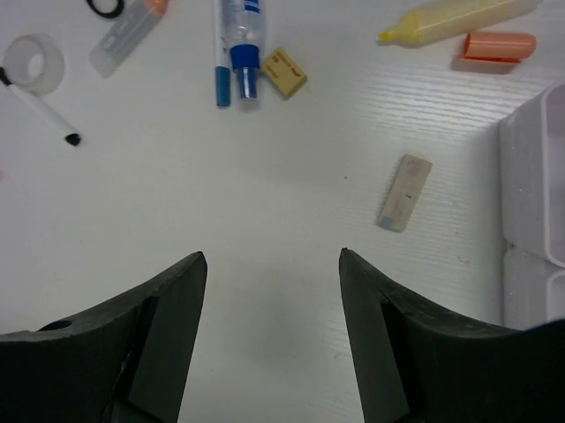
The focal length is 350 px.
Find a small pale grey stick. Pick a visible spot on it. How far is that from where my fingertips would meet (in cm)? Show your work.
Where the fingertips would meet: at (272, 259), depth ≈ 14.9 cm
Small pale grey stick: at (404, 192), depth ≈ 26.0 cm
Ahead = object depth - fingertip depth = 26.0 - 14.9 = 11.1 cm
Right of the fingertips ≈ 9.5 cm
Down from the fingertips ≈ -3.5 cm
Total distance = sqrt(ahead^2 + right^2 + down^2) = sqrt(11.1^2 + 9.5^2 + (-3.5)^2) = 15.0 cm
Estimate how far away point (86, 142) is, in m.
0.332
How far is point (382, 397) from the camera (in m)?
0.086
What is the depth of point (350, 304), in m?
0.127
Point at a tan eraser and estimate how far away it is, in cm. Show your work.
Location: (284, 72)
Edge pixels: (267, 57), (298, 89)
Span in the image = sqrt((298 - 267)^2 + (89 - 57)^2) = 45 px
Physical span ≈ 3.4 cm
Depth = focal length * physical span / span in the image = 350 * 3.4 / 45 = 26.4 cm
